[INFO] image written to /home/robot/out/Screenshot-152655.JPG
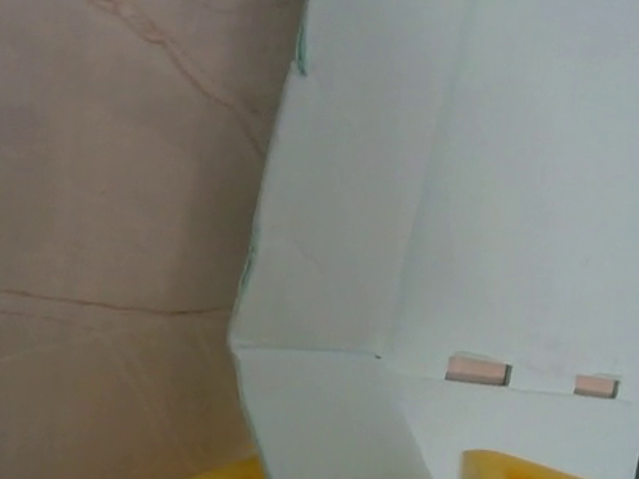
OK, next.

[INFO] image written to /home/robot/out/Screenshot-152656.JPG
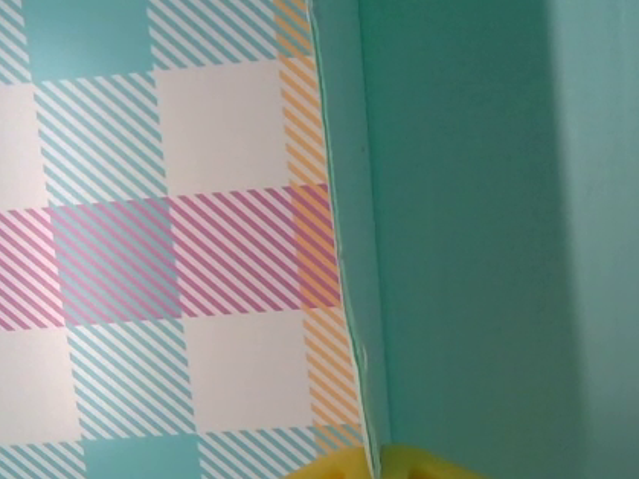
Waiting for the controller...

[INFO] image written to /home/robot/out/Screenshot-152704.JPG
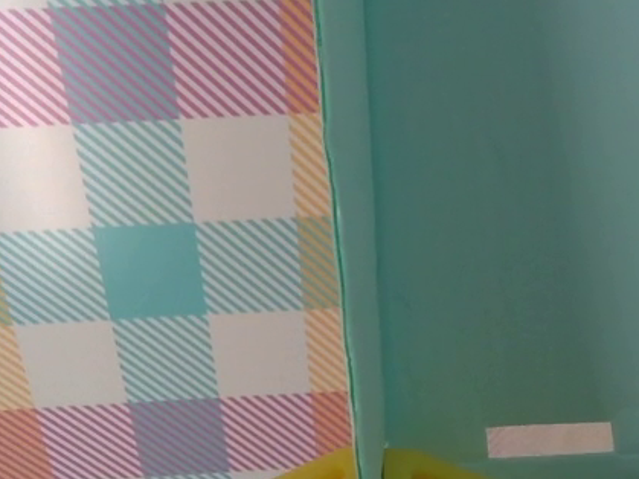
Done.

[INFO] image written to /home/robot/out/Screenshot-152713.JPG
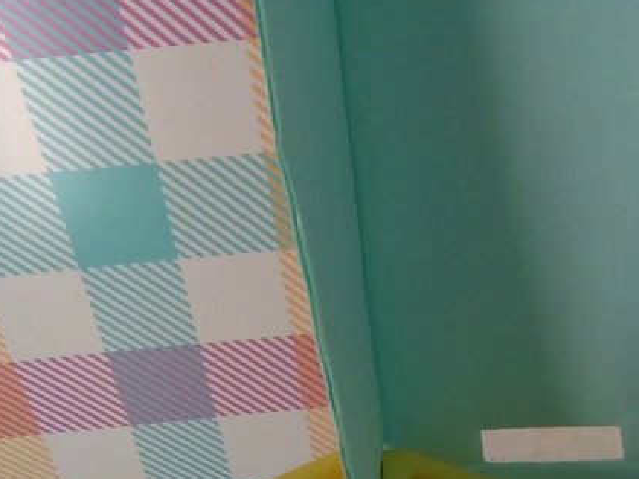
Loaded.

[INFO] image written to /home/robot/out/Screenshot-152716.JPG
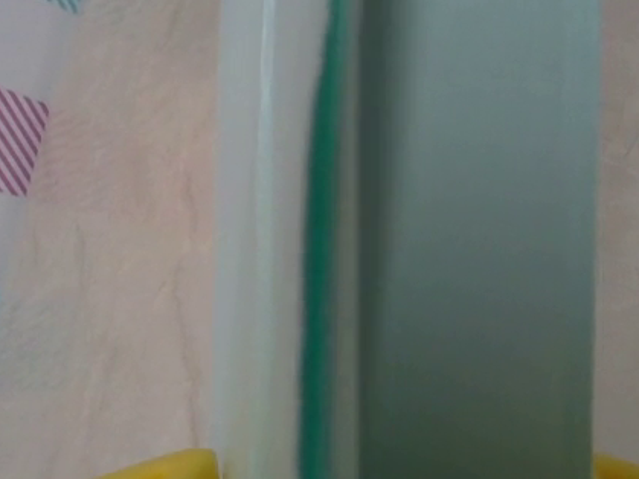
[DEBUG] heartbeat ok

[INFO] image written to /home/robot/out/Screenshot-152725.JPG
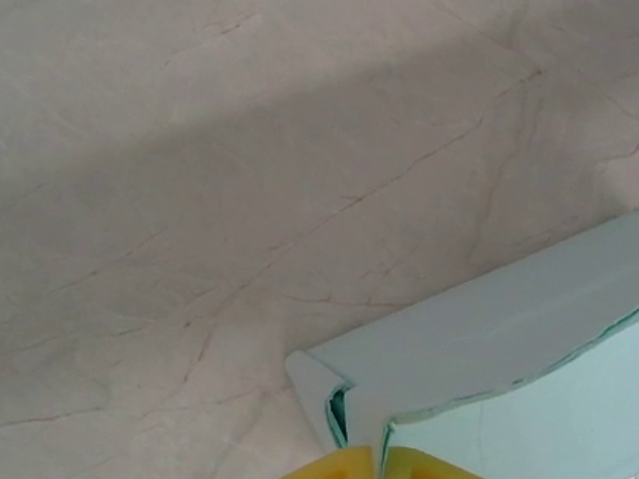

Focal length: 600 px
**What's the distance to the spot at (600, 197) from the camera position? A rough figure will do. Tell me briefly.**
Depth: 24cm.

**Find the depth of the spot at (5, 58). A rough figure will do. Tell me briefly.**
Estimated at 22cm.

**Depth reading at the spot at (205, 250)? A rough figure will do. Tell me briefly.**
22cm, roughly.

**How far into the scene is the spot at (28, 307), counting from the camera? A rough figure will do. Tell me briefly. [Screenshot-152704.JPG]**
About 56cm.

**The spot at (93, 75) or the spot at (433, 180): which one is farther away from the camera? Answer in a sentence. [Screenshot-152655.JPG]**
The spot at (433, 180) is the farther one.

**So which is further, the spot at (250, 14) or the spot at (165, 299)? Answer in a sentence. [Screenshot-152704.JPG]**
The spot at (165, 299) is more distant.

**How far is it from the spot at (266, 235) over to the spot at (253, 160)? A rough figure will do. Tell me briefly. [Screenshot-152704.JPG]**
Roughly 7cm in a straight line.

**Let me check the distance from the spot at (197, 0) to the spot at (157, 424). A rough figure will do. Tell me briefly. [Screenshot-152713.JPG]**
Around 40cm, point to point.

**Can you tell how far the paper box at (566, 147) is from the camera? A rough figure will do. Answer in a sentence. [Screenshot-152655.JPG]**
It's about 13cm away.

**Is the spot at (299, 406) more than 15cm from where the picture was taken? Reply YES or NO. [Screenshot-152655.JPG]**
NO

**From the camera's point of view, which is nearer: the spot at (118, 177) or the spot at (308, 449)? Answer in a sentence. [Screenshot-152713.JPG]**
The spot at (118, 177) sits closer.

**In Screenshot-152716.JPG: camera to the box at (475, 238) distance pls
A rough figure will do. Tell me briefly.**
Close to 6cm.

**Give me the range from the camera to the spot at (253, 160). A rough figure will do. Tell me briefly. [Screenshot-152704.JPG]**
51cm from the camera.

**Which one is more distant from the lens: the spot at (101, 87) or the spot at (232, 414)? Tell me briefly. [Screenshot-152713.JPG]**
Farther: the spot at (232, 414)

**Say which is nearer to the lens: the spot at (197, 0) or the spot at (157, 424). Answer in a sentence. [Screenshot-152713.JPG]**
The spot at (197, 0) sits closer.

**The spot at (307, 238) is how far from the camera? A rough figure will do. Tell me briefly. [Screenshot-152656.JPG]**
Looks like 43cm.

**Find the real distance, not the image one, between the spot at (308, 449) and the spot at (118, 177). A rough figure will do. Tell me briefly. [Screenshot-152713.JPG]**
About 33cm, straight-line.

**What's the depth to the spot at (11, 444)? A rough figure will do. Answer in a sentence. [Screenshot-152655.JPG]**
Its depth is about 8cm.

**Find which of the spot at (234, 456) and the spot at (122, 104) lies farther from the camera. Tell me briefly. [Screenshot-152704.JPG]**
Looks like the spot at (234, 456).

